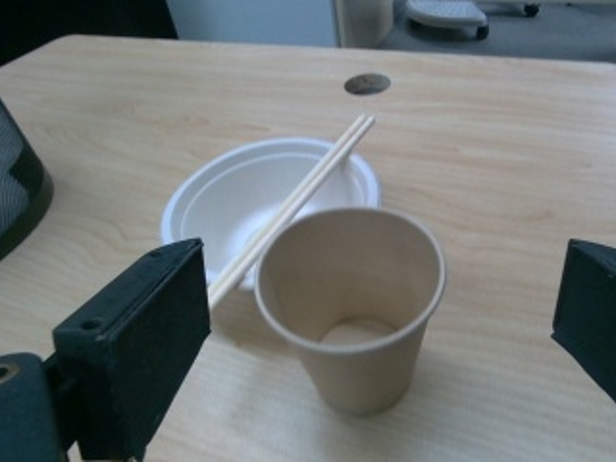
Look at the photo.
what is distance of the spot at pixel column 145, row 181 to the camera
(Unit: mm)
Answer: 381 mm
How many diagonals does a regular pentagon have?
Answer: A regular pentagon has five diagonals.
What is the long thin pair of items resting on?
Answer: a white bowl
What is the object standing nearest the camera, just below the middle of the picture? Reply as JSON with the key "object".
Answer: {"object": "cup"}
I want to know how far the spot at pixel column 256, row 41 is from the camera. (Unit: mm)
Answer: 1779 mm
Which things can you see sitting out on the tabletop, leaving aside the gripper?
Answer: cup, bowl, chopsticks, part of a dark mesh object
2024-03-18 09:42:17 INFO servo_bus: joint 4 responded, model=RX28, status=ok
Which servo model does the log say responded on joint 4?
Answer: The log gives the model as RX28.
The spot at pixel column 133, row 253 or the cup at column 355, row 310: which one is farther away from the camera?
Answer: the spot at pixel column 133, row 253
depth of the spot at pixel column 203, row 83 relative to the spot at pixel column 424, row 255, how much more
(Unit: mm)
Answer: 335 mm
